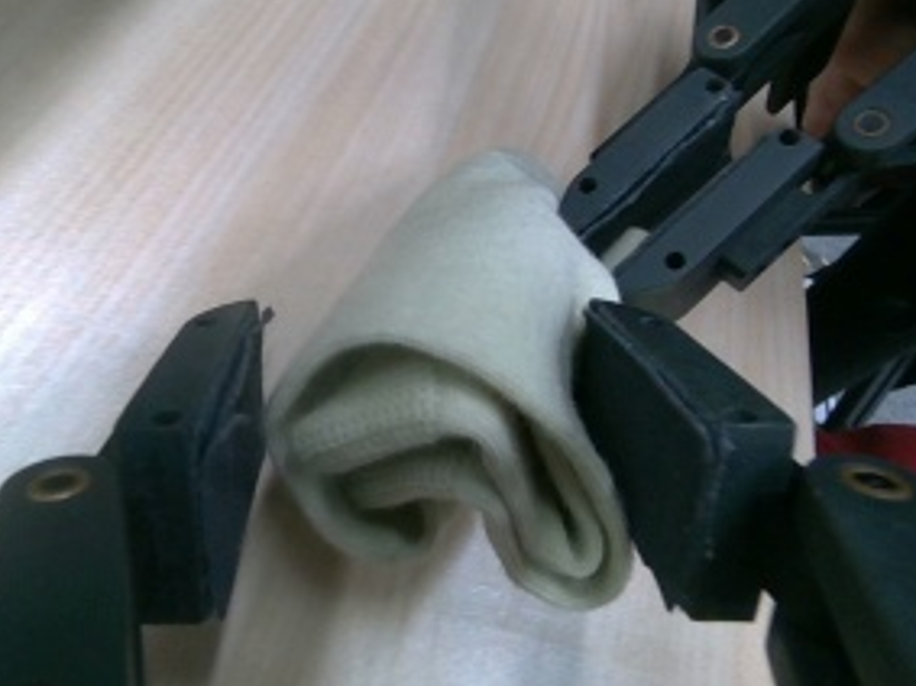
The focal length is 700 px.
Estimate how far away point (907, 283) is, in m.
0.349
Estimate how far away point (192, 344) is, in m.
0.083
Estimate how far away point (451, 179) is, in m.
0.111
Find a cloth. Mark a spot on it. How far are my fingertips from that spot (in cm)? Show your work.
Where the fingertips would meet: pixel (417, 357), depth ~ 11.4 cm
Cloth: pixel (419, 415), depth ~ 7.7 cm
Ahead = object depth - fingertip depth = 7.7 - 11.4 = -3.7 cm
Right of the fingertips ~ -0.3 cm
Down from the fingertips ~ 0.4 cm
Distance = sqrt(ahead**2 + right**2 + down**2) = sqrt((-3.7)**2 + (-0.3)**2 + 0.4**2) = 3.7 cm
